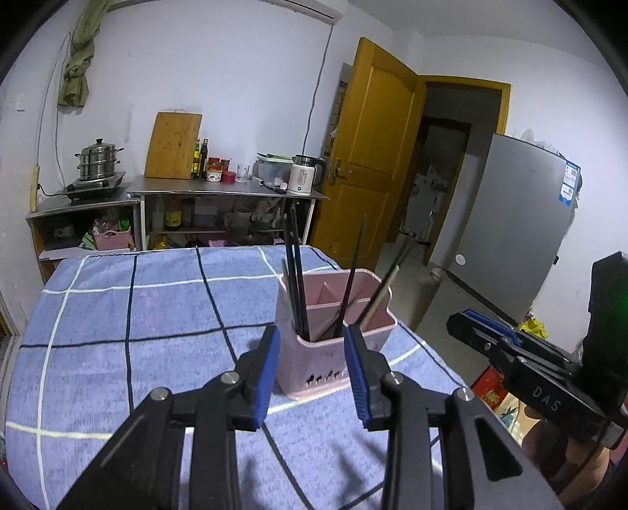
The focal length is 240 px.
**Question:** Estimate depth: the spot at pixel (337, 233).
**Answer:** 1803 mm

**Question:** Measure the pink holder at (333, 349) to the grey fridge at (510, 235), straight line.
**Answer:** 1043 mm

**Question:** distance from camera to the grey fridge at (510, 235)?
**Answer:** 797 mm

**Question:** Kindly provide the distance between the spot at pixel (423, 201) and the spot at pixel (130, 396).
**Answer:** 4099 mm

